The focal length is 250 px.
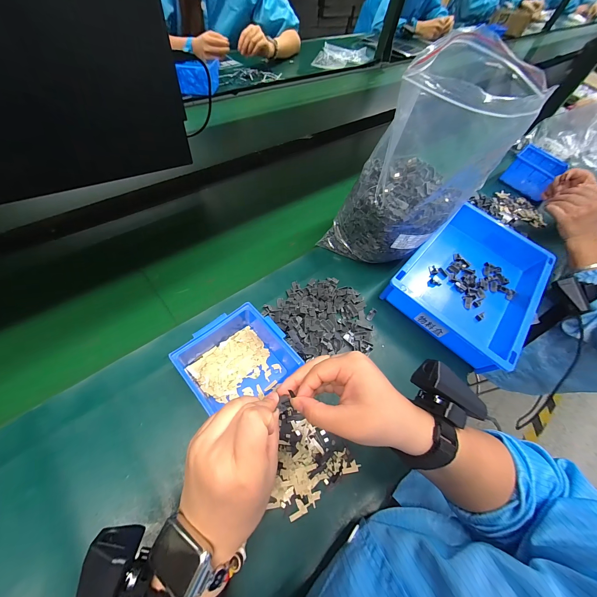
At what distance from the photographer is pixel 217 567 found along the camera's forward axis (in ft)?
0.593

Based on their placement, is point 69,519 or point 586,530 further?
point 69,519

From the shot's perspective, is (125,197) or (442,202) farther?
(125,197)

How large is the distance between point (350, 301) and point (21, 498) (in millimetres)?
471

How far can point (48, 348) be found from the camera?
0.350m

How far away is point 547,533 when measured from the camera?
0.697ft

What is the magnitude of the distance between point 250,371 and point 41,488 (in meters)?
0.254

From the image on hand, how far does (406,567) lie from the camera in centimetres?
20.5

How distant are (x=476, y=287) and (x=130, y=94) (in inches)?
27.02

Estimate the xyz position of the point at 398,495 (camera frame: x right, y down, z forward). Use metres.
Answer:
(0.145, 0.287, 0.368)

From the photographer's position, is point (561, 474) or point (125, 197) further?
point (125, 197)

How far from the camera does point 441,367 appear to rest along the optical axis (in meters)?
0.242

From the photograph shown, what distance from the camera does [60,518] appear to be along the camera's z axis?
0.885 feet

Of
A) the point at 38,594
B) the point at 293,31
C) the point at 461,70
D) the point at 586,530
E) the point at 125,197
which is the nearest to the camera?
the point at 586,530

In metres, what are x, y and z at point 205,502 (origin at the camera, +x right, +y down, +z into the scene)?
(-0.070, 0.152, 0.189)

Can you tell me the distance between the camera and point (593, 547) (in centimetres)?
19.2

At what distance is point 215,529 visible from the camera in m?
0.187

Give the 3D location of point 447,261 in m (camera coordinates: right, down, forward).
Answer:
(0.309, -0.077, 0.526)

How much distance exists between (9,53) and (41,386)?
41.1 centimetres

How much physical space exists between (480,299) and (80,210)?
30.05 inches

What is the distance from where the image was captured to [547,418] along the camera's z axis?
1200 millimetres

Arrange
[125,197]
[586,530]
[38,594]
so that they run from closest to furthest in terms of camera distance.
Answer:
1. [586,530]
2. [38,594]
3. [125,197]

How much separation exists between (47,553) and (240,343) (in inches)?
10.98
